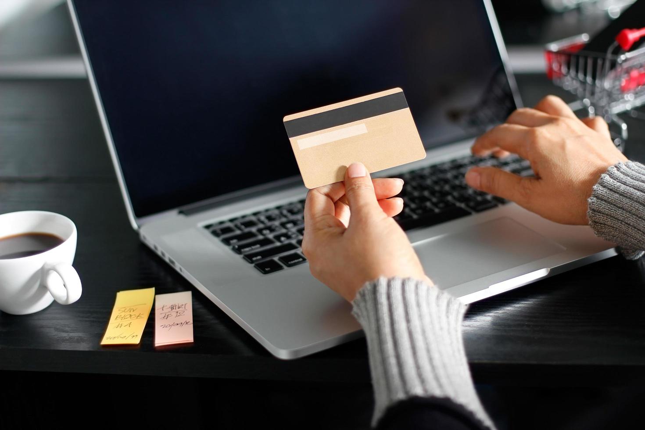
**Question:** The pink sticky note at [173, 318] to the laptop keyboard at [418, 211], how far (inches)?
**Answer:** 8.6 inches.

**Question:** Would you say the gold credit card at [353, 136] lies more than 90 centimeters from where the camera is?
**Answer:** No.

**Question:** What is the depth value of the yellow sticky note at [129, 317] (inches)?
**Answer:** 25.0 inches.

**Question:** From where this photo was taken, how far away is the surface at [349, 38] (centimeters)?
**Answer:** 79.9 centimeters.

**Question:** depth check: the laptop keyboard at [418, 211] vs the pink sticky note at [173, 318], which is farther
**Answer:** The laptop keyboard.

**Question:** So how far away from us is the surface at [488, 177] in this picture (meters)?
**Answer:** 0.719 meters.

